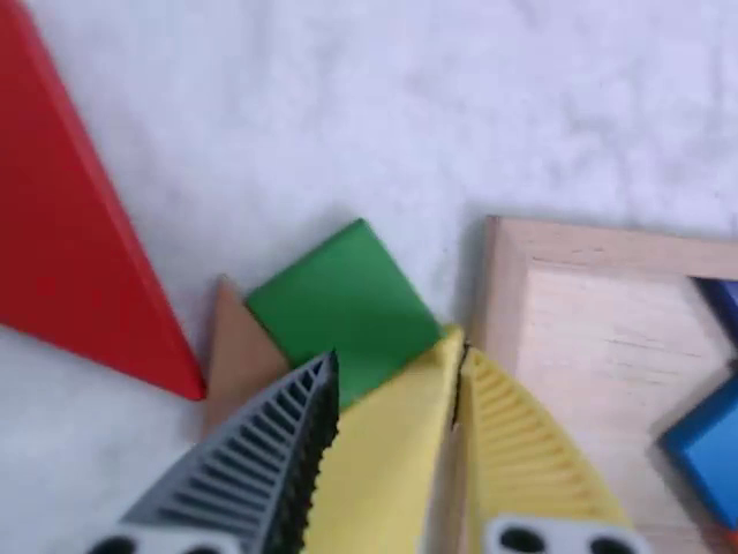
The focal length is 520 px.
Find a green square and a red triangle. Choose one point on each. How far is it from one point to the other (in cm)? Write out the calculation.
Green square: at (347, 305), depth ≈ 12.4 cm
Red triangle: at (69, 231), depth ≈ 11.3 cm
Offset across the image ≈ 6.2 cm
Depth offset = 12.4 − 11.3 = 1.1 cm
Total distance = √(offset across the image² + depth offset²) = √(6.2² + 1.1²) = 6.3 cm
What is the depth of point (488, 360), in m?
0.118
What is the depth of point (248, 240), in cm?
12.7
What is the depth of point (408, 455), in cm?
13.3
